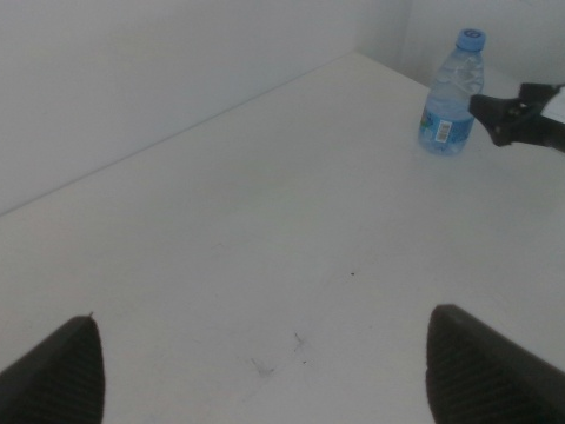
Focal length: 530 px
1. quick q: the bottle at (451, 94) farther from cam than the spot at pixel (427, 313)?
yes
